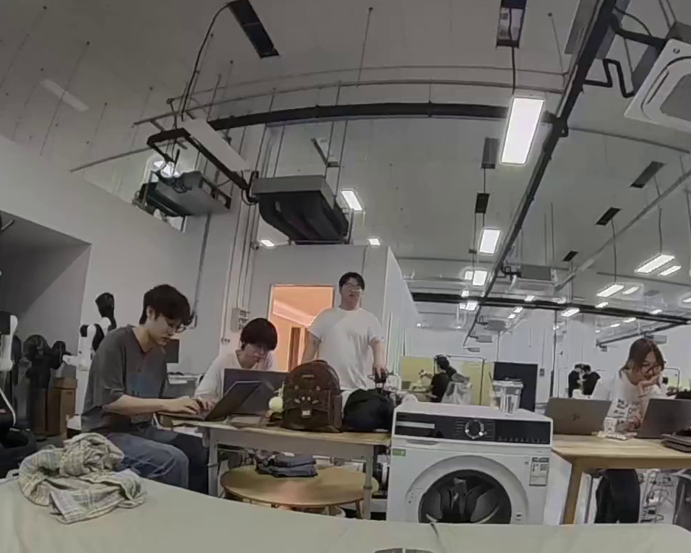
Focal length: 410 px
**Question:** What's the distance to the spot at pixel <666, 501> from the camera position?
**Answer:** About 1.626 meters

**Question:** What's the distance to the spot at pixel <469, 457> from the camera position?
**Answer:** About 1.285 meters

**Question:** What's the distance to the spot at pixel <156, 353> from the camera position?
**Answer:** About 1.923 meters

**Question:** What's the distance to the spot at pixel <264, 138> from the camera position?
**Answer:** About 6.563 meters

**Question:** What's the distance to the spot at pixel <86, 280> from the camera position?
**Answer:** About 4.615 meters

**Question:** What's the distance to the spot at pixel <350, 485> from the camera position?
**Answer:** About 1.782 meters

